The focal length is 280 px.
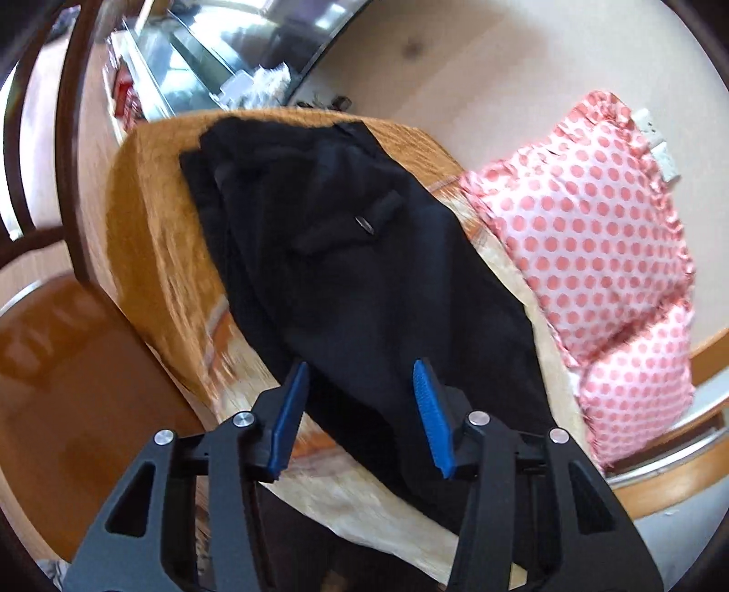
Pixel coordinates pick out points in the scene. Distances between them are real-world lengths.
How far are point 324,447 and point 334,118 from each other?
338 mm

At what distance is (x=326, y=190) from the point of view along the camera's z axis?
17.1cm

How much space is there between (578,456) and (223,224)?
0.175m

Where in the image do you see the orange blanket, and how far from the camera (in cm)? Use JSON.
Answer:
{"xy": [151, 219], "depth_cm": 13.5}

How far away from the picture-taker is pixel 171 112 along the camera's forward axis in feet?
1.588

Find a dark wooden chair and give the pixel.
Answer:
(69, 182)

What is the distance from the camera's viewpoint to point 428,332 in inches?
6.90

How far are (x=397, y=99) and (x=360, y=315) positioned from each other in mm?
673

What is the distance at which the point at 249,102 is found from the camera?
49.6 cm

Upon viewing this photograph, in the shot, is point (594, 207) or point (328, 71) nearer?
point (594, 207)

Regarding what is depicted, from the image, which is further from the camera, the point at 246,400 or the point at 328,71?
the point at 328,71

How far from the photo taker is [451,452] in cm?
6.6

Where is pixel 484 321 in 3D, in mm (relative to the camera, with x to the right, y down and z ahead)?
(105, 21, 228)

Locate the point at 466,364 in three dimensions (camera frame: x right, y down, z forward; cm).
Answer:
(7.6, 4.9, 19.5)

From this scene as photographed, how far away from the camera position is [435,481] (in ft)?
0.421

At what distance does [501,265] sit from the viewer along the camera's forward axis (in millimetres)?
412

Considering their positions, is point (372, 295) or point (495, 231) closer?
point (372, 295)

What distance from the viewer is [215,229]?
0.130 metres

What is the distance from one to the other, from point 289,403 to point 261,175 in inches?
4.62
